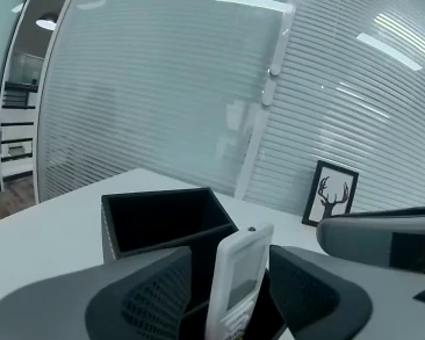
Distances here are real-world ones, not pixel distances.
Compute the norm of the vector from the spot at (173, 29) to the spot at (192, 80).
21.5 cm
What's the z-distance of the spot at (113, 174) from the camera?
69.3 cm
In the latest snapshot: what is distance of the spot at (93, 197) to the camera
38.6 cm
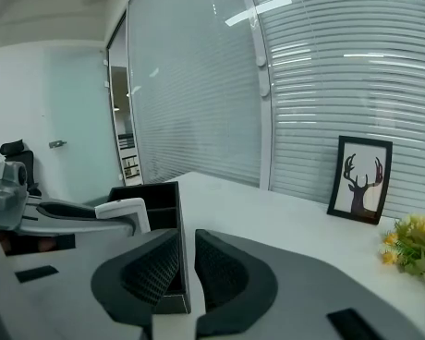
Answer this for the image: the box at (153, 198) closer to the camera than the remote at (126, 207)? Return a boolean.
false
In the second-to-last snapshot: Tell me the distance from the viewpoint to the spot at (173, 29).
51.6 cm
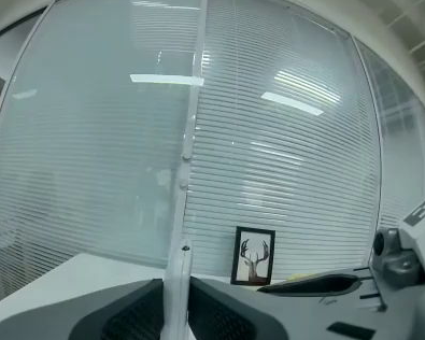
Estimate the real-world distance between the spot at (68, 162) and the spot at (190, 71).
63.2 cm
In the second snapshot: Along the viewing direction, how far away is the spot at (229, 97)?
50.4 cm
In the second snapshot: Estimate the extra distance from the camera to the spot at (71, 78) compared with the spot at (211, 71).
52.8 cm
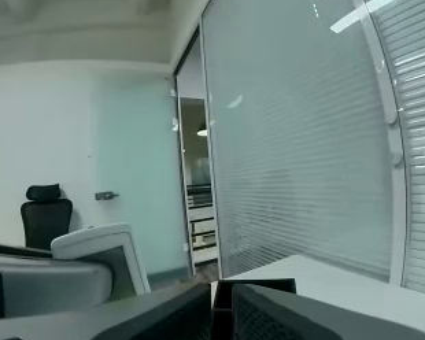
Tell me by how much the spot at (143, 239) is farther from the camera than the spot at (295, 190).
136.5 cm
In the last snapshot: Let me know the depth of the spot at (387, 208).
43.2 cm
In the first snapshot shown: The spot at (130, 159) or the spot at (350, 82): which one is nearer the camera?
the spot at (350, 82)
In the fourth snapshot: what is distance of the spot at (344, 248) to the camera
55.0 cm
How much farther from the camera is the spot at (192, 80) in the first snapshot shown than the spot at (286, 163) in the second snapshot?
9.5 cm
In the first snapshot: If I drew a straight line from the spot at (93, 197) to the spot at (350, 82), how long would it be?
82.3 cm
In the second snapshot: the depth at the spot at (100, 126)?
151.1 cm
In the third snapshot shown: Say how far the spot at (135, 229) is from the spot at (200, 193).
28.3 cm
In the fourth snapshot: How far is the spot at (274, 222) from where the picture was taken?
86.3 cm
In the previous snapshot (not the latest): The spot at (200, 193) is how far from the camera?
58.7 cm
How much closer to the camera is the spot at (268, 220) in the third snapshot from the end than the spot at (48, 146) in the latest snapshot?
147.1 cm
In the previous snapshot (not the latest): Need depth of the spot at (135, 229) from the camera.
52.3 cm
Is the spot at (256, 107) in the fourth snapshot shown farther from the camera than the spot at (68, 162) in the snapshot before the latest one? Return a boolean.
true
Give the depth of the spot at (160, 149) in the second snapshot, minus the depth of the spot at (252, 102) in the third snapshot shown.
23.4 cm
